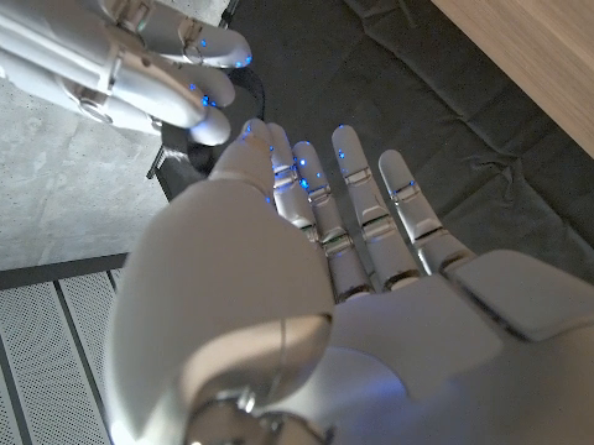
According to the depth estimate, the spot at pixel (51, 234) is 43.2 inches from the camera.
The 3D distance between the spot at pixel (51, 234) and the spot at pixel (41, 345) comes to 14.4 inches.
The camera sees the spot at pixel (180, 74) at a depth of 4.2 inches.
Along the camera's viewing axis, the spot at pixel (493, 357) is 1.9 inches out.
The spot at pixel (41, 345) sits 40.3 inches from the camera.
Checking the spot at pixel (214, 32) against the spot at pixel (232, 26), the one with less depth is the spot at pixel (214, 32).
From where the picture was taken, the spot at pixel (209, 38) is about 5.5 inches away.
